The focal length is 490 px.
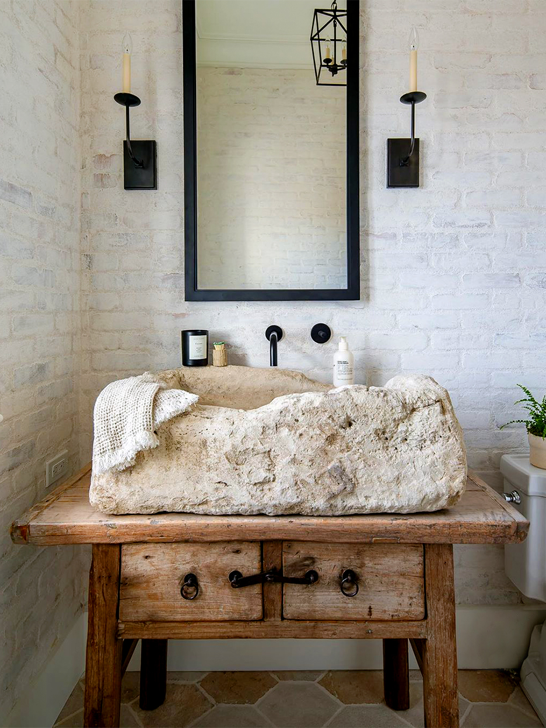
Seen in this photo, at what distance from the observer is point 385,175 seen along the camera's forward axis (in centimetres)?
163

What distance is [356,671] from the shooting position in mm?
1703

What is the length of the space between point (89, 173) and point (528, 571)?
1.87 metres

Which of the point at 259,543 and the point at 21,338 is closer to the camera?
the point at 259,543

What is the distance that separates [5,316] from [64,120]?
690mm

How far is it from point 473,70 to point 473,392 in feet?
3.51

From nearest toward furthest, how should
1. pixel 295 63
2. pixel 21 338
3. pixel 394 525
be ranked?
pixel 394 525
pixel 21 338
pixel 295 63

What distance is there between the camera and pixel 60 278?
1489 mm

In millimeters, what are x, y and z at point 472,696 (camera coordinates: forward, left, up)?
(1598, -655, -1090)

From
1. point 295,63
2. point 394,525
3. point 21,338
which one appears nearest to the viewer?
point 394,525

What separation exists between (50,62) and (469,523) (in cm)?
166

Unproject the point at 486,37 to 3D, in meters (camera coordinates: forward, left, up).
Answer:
(1.61, -0.70, 1.08)

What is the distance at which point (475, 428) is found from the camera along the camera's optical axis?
66.2 inches

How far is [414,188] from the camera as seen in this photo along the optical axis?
5.33 feet

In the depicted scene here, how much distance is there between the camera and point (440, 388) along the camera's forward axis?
3.62 feet

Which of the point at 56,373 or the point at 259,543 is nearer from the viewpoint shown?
the point at 259,543

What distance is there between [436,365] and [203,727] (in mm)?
1352

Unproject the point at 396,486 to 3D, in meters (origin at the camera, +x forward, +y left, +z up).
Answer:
(1.05, -0.27, -0.26)

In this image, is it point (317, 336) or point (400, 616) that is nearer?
point (400, 616)

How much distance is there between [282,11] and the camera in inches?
62.1

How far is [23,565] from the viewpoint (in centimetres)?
132

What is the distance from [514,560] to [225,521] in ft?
3.52

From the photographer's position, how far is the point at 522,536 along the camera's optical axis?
105 cm
